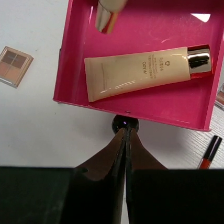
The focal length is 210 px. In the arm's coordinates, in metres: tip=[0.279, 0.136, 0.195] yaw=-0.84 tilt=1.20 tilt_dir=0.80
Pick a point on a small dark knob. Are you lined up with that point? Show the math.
Small dark knob: pixel (126, 122)
Going straight down, the gripper lands at: (150, 155)
Gap right in the picture: about -0.015 m
Gap up in the picture: about 0.024 m
Picture right, in the arm's axes = (cos(yaw), sin(yaw)) = (cos(-0.84), sin(-0.84)) = (0.667, -0.745)
Picture up, in the arm's axes = (-sin(yaw), cos(yaw)) = (0.745, 0.667)
Move = gap right * picture right + gap up * picture up = -0.015 * (0.667, -0.745) + 0.024 * (0.745, 0.667) = (0.008, 0.027) m
Goal = tip + move = (0.279, 0.136) + (0.008, 0.027) = (0.287, 0.163) m
Length of the move = sqrt(0.008^2 + 0.027^2) = 0.028 m
Lined up (within 0.02 m)? 0.028 >= 0.02, so no
